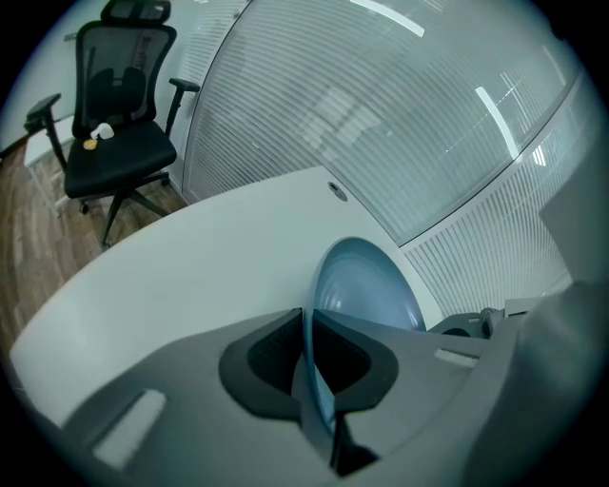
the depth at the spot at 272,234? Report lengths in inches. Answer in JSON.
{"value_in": 5.8}

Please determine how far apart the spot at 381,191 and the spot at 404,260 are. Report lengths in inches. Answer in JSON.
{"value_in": 9.7}

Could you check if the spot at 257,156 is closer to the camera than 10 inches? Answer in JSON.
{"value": false}

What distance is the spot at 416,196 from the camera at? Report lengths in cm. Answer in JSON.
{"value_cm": 38.1}

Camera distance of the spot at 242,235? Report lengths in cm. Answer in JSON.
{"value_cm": 12.4}

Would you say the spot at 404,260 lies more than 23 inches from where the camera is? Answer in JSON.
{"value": false}

